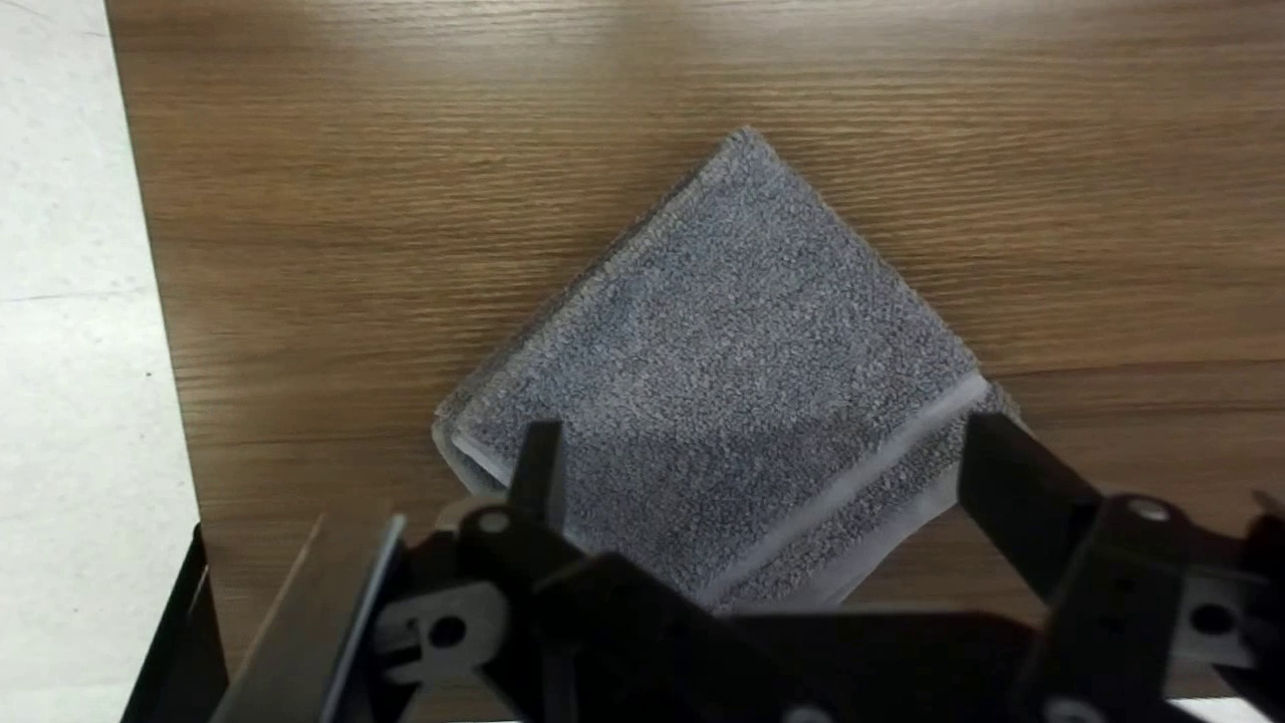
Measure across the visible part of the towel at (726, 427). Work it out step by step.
Real size ≈ 18.4 cm
Edge pixels: (583, 273), (864, 575)
Apparent size = √((864 − 583)² + (575 − 273)²) = 413 px
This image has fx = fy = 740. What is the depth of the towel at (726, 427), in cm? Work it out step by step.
Depth = focal length × real size ÷ apparent size = 740 × 18.4 ÷ 413 = 33.0 cm
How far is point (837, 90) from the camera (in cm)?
28.8
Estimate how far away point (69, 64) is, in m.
0.93
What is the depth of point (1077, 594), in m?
0.09
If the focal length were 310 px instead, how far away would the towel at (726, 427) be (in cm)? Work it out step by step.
Depth = focal length × real size ÷ apparent size = 310 × 18.4 ÷ 413 = 13.8 cm
